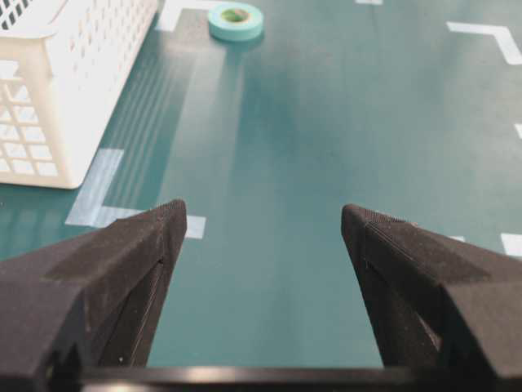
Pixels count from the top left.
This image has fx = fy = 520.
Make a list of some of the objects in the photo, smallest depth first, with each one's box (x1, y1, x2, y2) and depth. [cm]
white plastic basket: [0, 0, 157, 189], 28.4 cm
light green tape roll: [208, 2, 263, 42], 48.9 cm

